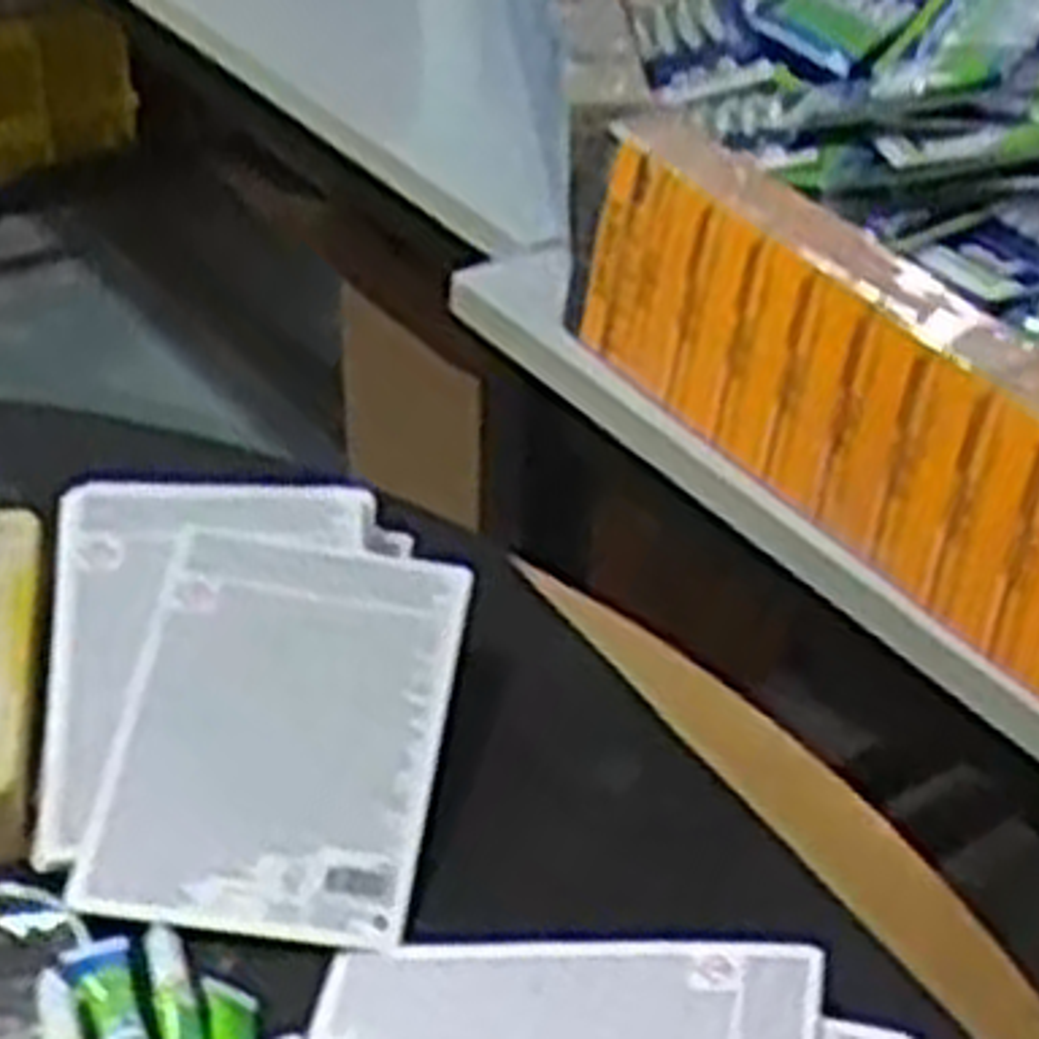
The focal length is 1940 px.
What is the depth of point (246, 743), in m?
0.72
